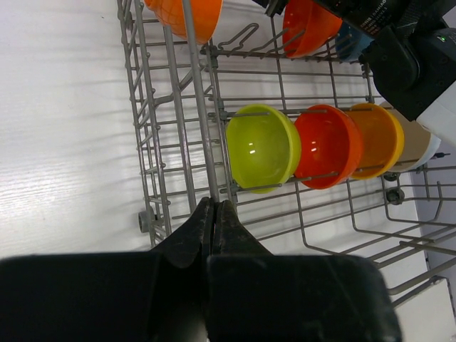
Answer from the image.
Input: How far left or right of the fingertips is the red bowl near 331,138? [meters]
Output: Right: 0.136 meters.
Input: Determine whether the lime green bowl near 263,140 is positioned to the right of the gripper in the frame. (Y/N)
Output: Y.
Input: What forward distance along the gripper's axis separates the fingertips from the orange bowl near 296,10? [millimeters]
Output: 332 millimeters.
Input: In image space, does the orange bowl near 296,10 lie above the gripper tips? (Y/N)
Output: Y.
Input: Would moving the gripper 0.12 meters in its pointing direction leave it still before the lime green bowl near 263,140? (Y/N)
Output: Y.
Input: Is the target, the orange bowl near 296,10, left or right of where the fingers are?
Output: Right.
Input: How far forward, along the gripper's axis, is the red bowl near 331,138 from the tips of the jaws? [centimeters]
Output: 17.7 centimeters.
